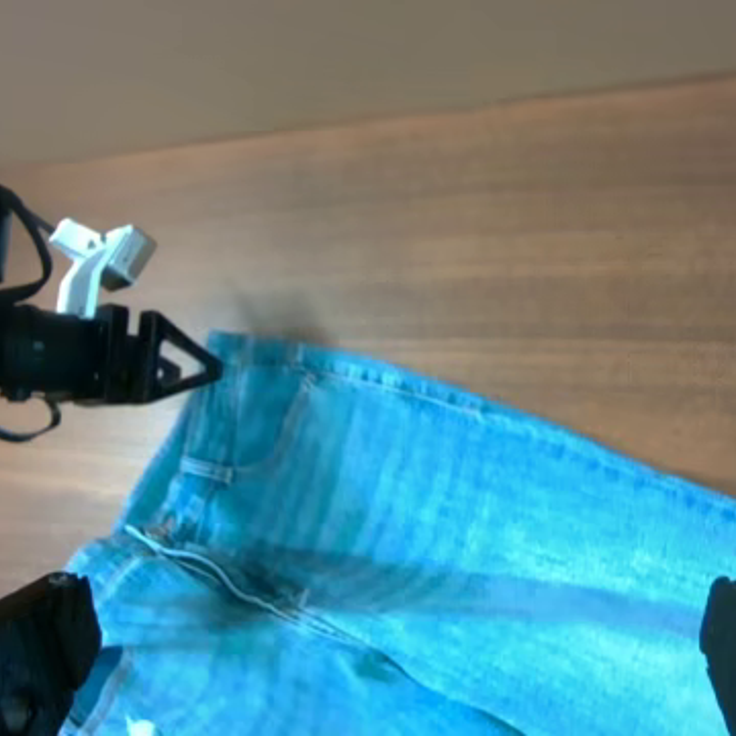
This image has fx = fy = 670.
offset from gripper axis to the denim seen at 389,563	Left: 0.008 meters and down: 0.250 meters.
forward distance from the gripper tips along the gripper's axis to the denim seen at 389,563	0.296 meters.
